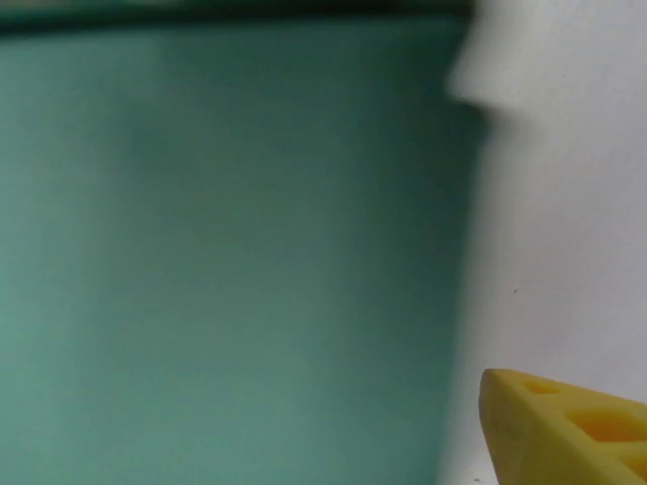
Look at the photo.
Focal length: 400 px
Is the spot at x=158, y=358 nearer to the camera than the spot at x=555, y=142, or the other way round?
I'd say the spot at x=555, y=142.
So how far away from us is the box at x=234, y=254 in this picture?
5 inches.
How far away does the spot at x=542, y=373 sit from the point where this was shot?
6 inches.
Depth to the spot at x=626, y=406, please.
Looks like 3 inches.
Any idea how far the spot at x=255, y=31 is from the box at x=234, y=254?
Around 3 inches, point to point.
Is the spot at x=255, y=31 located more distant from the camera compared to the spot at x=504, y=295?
No.
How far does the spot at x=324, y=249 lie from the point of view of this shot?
Its depth is about 5 inches.
